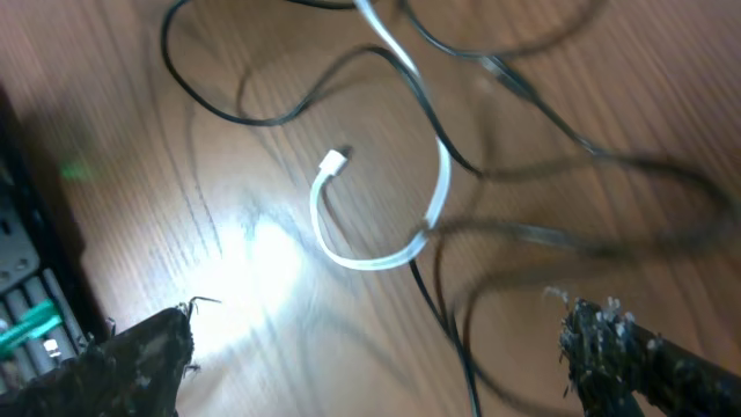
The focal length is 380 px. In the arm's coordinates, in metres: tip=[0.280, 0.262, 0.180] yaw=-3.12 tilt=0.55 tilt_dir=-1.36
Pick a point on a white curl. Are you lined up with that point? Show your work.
White curl: pixel (368, 264)
Where the gripper would land: (397, 280)
Gap right in the picture ≈ -0.022 m
Gap up in the picture ≈ 0.011 m
Picture right, in the arm's axes = (cos(yaw), sin(yaw)) = (cos(-3.12), sin(-3.12)) = (-1.000, -0.022)
Picture up, in the arm's axes = (-sin(yaw), cos(yaw)) = (0.022, -1.000)
Move = gap right × picture right + gap up × picture up = -0.022 × (-1.000, -0.022) + 0.011 × (0.022, -1.000) = (0.022, -0.011) m
Target = tip + move = (0.280, 0.262) + (0.022, -0.011) = (0.302, 0.251) m
Length of the move = √(0.022² + (-0.011)²) = 0.025 m
Lined up (within 0.02 m)? 0.025 ≥ 0.02, so no
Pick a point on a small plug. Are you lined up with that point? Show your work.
Small plug: pixel (337, 163)
Where the gripper would land: (397, 280)
Gap right in the picture ≈ -0.046 m
Gap up in the picture ≈ 0.089 m
Picture right, in the arm's axes = (cos(yaw), sin(yaw)) = (cos(-3.12), sin(-3.12)) = (-1.000, -0.022)
Picture up, in the arm's axes = (-sin(yaw), cos(yaw)) = (0.022, -1.000)
Move = gap right × picture right + gap up × picture up = -0.046 × (-1.000, -0.022) + 0.089 × (0.022, -1.000) = (0.048, -0.088) m
Target = tip + move = (0.280, 0.262) + (0.048, -0.088) = (0.328, 0.174) m
Length of the move = √(0.048² + (-0.088)²) = 0.100 m
Lined up (within 0.02 m)? 0.100 ≥ 0.02, so no
